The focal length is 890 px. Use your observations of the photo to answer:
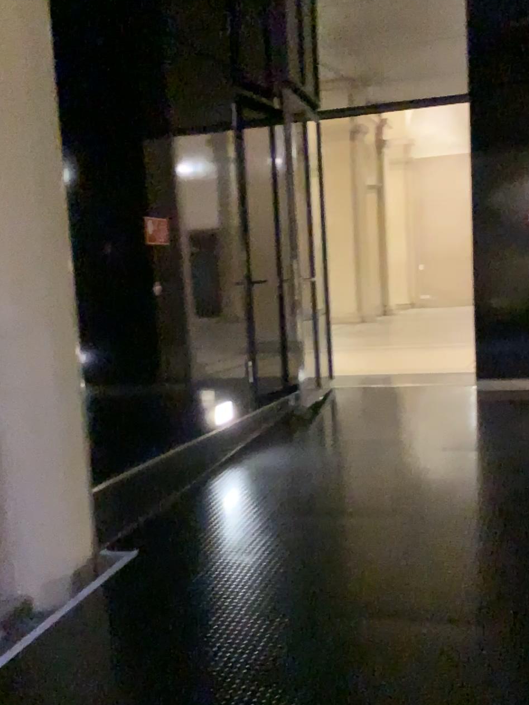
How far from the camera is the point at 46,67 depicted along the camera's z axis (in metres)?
4.14

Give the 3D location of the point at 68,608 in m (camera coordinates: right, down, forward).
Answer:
(-0.87, 1.14, 3.95)

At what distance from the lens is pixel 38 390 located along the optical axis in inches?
165

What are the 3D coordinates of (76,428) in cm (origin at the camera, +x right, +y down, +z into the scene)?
(-89, 36, 423)

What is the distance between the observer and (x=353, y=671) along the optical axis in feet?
9.95

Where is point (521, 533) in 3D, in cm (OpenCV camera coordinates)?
(124, 87, 425)

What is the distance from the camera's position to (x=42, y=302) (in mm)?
4159

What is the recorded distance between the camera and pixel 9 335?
4.19 meters

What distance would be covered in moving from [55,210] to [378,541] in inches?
86.0

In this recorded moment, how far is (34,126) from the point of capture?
412 centimetres

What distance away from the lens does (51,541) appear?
4210 millimetres

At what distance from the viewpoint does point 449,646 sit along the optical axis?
3.17 metres

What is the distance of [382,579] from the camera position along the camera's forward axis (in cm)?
379
